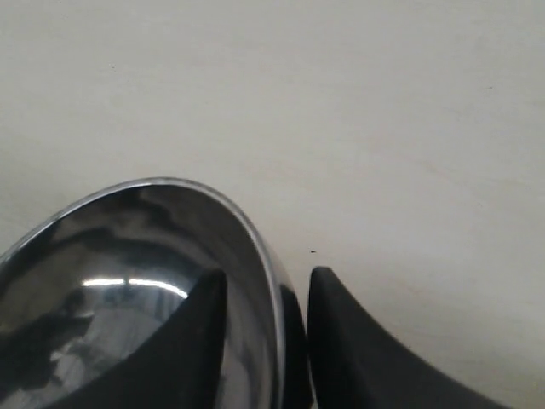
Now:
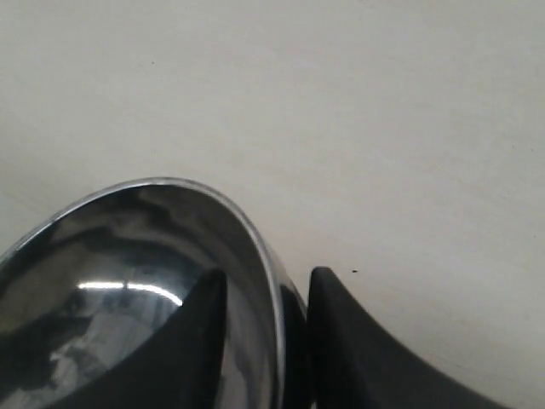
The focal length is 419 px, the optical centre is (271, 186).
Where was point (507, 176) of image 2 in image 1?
[455, 151]
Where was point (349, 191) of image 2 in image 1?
[308, 178]
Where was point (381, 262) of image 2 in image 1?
[341, 243]
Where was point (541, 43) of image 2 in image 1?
[486, 17]
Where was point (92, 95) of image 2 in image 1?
[61, 107]
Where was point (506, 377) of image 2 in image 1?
[458, 339]
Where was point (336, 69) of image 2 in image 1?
[292, 61]
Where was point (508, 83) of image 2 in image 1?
[455, 61]
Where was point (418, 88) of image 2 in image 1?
[370, 73]
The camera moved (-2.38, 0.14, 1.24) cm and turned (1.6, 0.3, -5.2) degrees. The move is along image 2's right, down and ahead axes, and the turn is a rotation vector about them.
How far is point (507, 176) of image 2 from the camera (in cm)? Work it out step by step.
Same point in image 1: (455, 151)
Lens distortion: small
Without the rotation = (455, 151) rotated by (-1.6, -0.3, 5.2) degrees = (454, 179)
Shift in x = 454 - 507 = -53 px
Pixels from centre = 454 - 271 = 183 px
Depth = (focal length * move right - pixels from centre * move ahead) / shift = (419 * (-2.38) - 183 * 1.24) / (-53) = (-997.22 - 226.92) / (-53) = -1224.14 / (-53) = 23.1 cm
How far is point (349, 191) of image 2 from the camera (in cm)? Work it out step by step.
Same point in image 1: (308, 178)
Lens distortion: small
Without the rotation = (308, 178) rotated by (-1.6, -0.3, 5.2) degrees = (306, 193)
Shift in x = 306 - 349 = -43 px
Pixels from centre = 306 - 271 = 35 px
Depth = (focal length * move right - pixels from centre * move ahead) / shift = (419 * (-2.38) - 35 * 1.24) / (-43) = (-997.22 - 43.4) / (-43) = -1040.62 / (-43) = 24.2 cm
